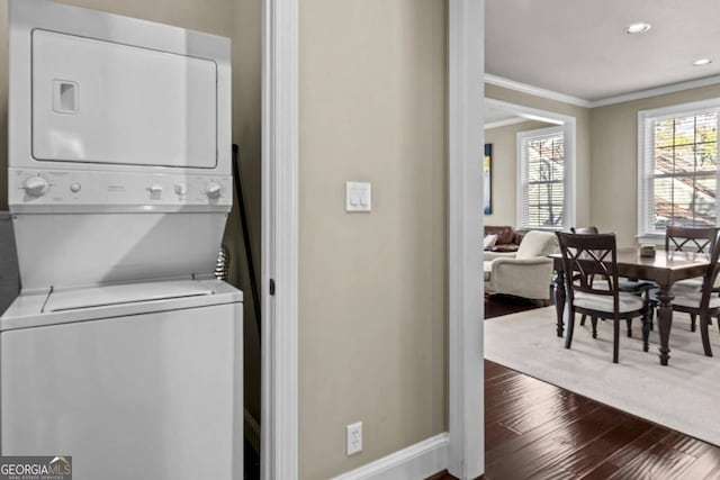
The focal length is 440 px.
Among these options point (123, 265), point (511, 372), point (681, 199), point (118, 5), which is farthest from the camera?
point (681, 199)

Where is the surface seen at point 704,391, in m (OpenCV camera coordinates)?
(2.17, 0.96, 2.79)

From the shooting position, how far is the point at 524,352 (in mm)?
3592

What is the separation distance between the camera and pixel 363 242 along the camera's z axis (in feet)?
5.56

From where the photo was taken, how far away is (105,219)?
1.33 meters

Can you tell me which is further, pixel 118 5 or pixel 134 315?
pixel 118 5

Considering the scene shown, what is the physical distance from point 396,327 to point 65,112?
132 cm

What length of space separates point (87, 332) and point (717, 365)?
397 centimetres

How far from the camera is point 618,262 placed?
359 cm

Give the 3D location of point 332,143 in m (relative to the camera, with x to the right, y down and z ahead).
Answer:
(-0.10, -0.35, 1.61)

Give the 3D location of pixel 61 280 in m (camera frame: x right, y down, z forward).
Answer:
(-0.90, 0.12, 1.34)

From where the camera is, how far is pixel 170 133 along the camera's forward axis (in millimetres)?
1395

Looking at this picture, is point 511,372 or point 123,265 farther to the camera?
point 511,372

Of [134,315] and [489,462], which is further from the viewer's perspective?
[489,462]

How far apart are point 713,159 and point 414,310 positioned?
572 centimetres

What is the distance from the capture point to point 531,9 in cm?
357

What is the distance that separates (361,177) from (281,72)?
0.46m

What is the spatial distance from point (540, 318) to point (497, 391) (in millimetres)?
2116

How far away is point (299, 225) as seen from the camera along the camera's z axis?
60.6 inches

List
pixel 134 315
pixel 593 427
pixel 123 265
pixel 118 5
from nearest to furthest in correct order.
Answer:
pixel 134 315 → pixel 123 265 → pixel 118 5 → pixel 593 427

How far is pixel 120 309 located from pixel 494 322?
13.1ft

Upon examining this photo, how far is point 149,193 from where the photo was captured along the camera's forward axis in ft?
4.46

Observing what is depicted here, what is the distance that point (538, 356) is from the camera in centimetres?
348
